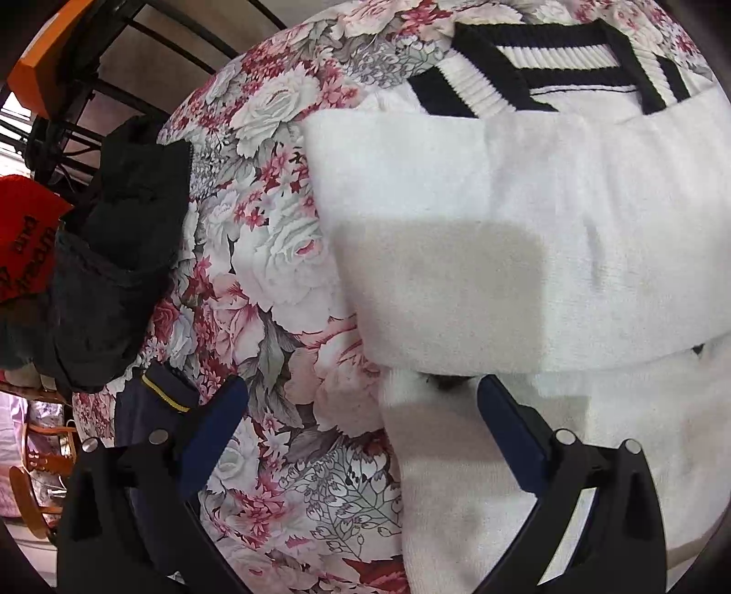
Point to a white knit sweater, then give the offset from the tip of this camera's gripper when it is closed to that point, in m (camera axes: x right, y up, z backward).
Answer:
(525, 228), offset (0.074, 0.068, 0.021)

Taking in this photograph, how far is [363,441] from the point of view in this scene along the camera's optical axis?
13.6 centimetres

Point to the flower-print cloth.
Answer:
(273, 283)

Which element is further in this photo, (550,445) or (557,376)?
(557,376)

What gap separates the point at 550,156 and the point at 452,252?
0.247 feet

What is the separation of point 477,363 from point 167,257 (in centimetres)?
25.5

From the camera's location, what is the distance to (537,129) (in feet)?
0.347

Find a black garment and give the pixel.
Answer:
[114, 255]

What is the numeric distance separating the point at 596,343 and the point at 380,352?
103 millimetres

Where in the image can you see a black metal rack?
(186, 24)

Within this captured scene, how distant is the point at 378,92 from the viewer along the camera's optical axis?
0.150m

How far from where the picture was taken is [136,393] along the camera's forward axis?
0.671 ft

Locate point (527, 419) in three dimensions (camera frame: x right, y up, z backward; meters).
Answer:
(0.054, -0.039, -0.074)

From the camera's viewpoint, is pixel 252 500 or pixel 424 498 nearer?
pixel 424 498

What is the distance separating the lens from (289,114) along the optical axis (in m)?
0.191

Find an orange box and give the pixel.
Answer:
(50, 55)

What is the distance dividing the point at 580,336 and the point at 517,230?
0.056 meters

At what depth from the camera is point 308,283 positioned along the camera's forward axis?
16.5cm

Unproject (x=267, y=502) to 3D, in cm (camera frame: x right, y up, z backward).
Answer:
(-6.3, -13.5, -14.5)

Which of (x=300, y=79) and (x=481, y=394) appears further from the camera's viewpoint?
(x=300, y=79)

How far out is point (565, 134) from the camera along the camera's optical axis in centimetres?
9.8

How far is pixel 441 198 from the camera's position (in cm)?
12.9
